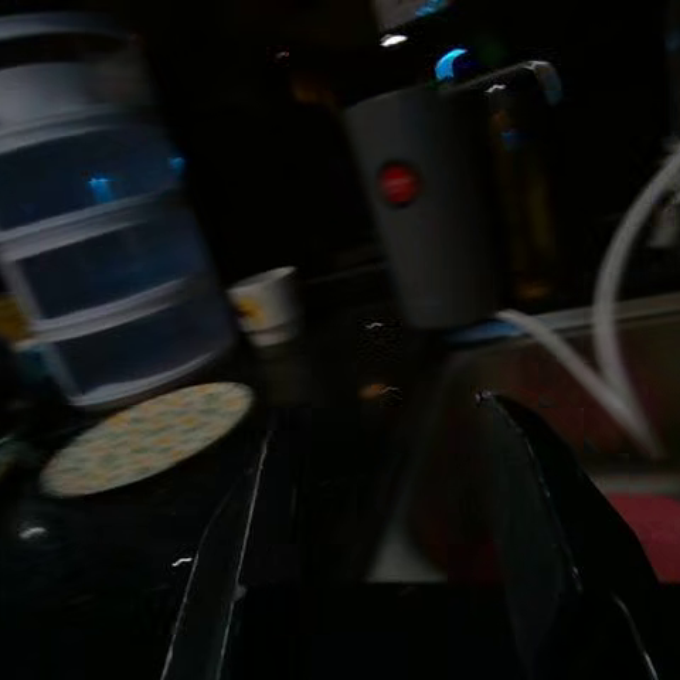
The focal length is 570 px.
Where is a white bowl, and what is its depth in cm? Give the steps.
Pixel: (34, 91)
Edges: (26, 65), (37, 118)
Apparent span = sqrt((37 - 26)^2 + (118 - 65)^2) = 54 px
Real span: about 5.6 cm
Distance = focal length * real span / apparent span = 570 * 5.6 / 54 = 59.1 cm
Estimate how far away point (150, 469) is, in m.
0.443
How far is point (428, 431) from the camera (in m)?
0.430
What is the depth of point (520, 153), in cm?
58.1
